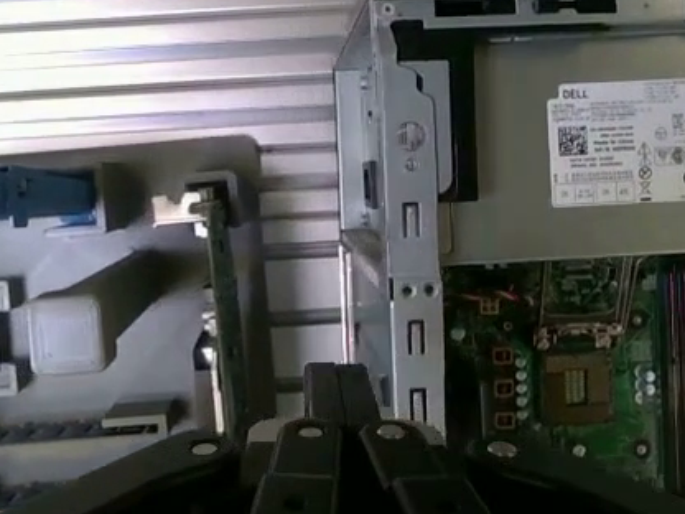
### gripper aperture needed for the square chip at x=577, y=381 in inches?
I'd put it at 1.6 inches.

